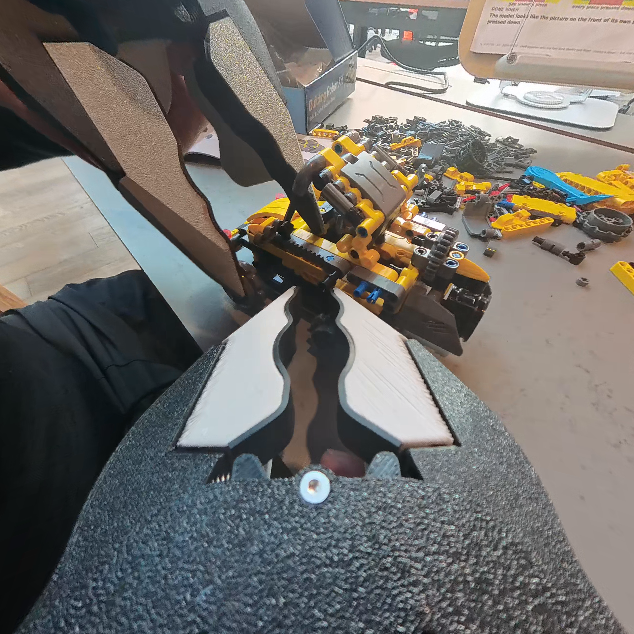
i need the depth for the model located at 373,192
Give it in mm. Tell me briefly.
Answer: The model located at 373,192 sits 134 millimeters from the camera.
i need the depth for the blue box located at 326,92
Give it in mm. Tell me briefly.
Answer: The blue box located at 326,92 sits 409 millimeters from the camera.
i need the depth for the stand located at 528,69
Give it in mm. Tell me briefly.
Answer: The stand located at 528,69 sits 369 millimeters from the camera.
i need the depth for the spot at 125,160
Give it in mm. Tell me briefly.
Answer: The spot at 125,160 sits 96 millimeters from the camera.
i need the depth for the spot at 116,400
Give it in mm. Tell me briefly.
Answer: The spot at 116,400 sits 247 millimeters from the camera.
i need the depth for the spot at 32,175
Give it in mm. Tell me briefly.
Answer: The spot at 32,175 sits 1771 millimeters from the camera.
